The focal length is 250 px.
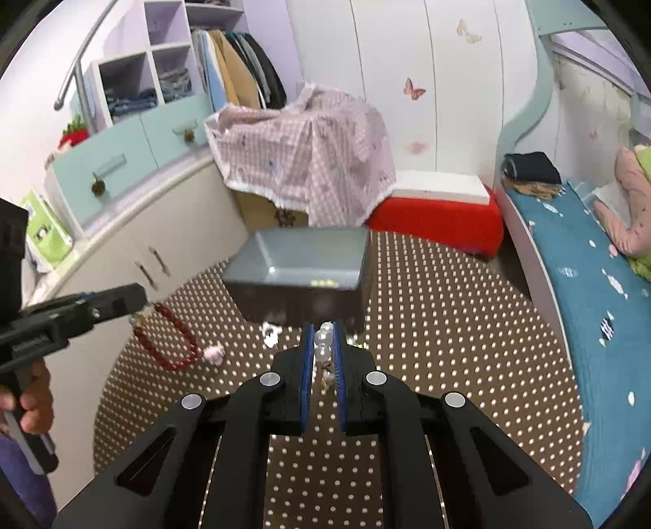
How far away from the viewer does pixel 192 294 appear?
1.136 feet

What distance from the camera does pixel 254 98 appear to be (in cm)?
98.4

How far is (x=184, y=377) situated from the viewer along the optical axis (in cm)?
23.8

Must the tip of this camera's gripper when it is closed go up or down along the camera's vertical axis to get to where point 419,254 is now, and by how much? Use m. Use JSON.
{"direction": "up", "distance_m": 0.059}

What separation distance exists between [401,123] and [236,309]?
54.87 inches

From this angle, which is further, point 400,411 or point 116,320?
point 116,320

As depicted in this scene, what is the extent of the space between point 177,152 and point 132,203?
0.947 ft

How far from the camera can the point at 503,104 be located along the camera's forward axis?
87.2 cm

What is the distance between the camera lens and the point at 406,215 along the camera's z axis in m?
1.209

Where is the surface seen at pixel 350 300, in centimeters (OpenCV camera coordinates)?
(2.5, 2.5, 21.6)

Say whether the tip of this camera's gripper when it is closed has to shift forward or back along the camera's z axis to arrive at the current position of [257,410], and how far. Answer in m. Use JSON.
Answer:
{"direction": "back", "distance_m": 0.066}

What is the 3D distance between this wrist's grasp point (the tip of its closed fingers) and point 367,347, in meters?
0.121

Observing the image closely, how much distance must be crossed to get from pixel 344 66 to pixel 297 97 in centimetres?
33.1

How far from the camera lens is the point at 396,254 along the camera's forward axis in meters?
0.330

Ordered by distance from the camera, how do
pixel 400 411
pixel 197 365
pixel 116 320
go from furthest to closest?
1. pixel 116 320
2. pixel 197 365
3. pixel 400 411

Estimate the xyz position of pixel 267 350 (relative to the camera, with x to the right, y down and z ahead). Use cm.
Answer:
(-5.7, 8.4, 25.3)

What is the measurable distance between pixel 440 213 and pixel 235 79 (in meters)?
1.184

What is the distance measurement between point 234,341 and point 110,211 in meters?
0.737

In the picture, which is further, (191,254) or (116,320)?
(191,254)

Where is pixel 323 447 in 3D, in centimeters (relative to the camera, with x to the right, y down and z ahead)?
(0.2, 14.3, 16.9)

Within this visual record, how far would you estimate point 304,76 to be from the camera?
1156mm

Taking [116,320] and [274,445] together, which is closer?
[274,445]

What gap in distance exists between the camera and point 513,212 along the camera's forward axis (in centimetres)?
91.8

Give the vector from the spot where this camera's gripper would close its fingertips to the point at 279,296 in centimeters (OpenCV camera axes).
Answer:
(-4.0, -1.2, 10.7)

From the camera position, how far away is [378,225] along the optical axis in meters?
1.301

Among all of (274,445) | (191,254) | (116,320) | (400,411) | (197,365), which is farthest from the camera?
(191,254)

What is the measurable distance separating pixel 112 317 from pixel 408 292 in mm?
283
